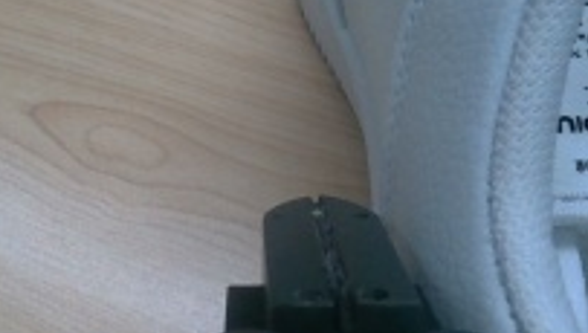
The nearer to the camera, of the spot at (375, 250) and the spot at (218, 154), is the spot at (375, 250).
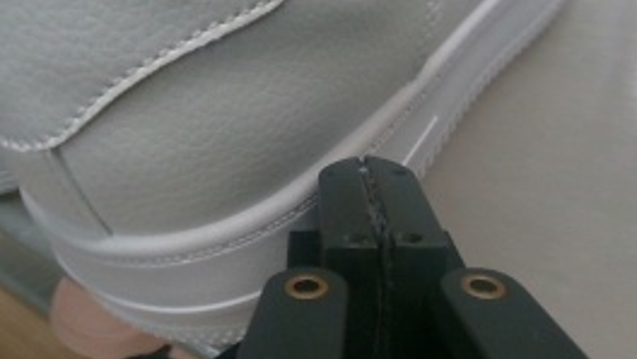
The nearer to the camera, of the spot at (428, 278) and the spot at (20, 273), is the spot at (428, 278).
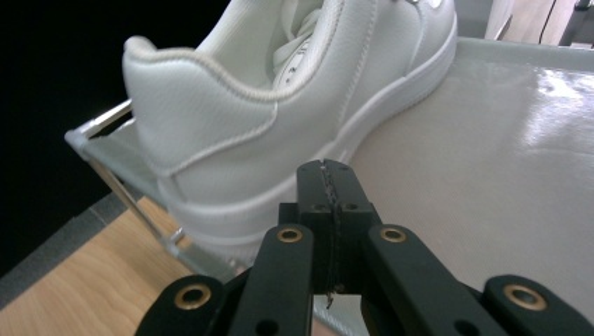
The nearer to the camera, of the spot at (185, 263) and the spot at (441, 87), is the spot at (441, 87).
